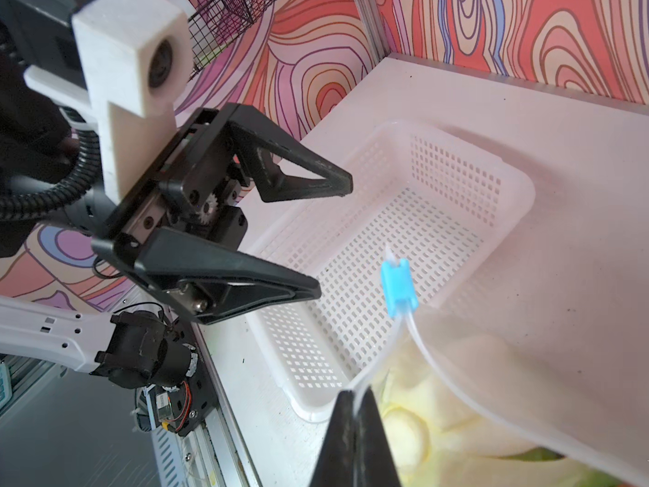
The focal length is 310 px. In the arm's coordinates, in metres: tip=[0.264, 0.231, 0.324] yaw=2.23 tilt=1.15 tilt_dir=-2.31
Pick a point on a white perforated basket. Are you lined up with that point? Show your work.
White perforated basket: at (438, 201)
Where the gripper would land, going straight down: (460, 456)
Error right in the image ≈ 0.033 m, ignoring height (the point only appears left of the landing spot because of the viewpoint)
Error up in the image ≈ 0.320 m
Image right, in the arm's axes = (cos(yaw), sin(yaw)) = (cos(2.23), sin(2.23)) = (-0.612, 0.790)
Image up, in the arm's axes = (-sin(yaw), cos(yaw)) = (-0.790, -0.612)
Move = error right × image right + error up × image up = 0.033 × (-0.612, 0.790) + 0.320 × (-0.790, -0.612) = (-0.273, -0.170) m
Target = tip + move = (0.264, 0.231) + (-0.273, -0.170) = (-0.009, 0.061) m
Distance to move = √((-0.273)² + (-0.170)²) = 0.322 m
Lined up (within 0.02 m)? 0.322 ≥ 0.02, so no
